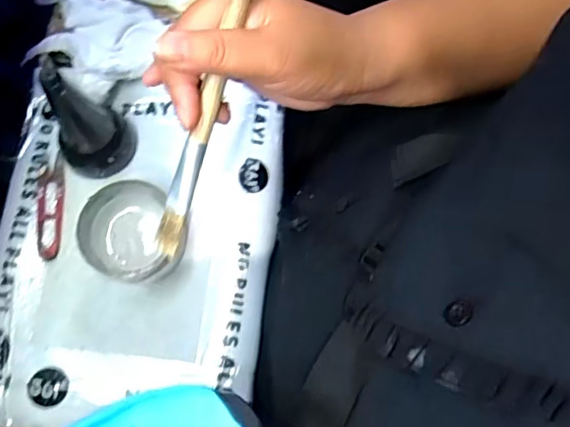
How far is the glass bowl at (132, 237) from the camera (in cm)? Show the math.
Edges: (125, 180), (125, 281)
Actual size ≈ 8.9 cm
Size in pixels = 281 − 180 = 101 px
Focal length ≈ 550 px
Distance = focal length × actual size ÷ size in pixels = 550 × 8.9 ÷ 101 = 48.5 cm
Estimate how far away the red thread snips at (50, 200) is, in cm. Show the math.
Edges: (56, 152), (48, 261)
Actual size ≈ 10.2 cm
Size in pixels = √((56 − 48)² + (261 − 152)²) = 109 px
Distance = focal length × actual size ÷ size in pixels = 550 × 10.2 ÷ 109 = 51.5 cm
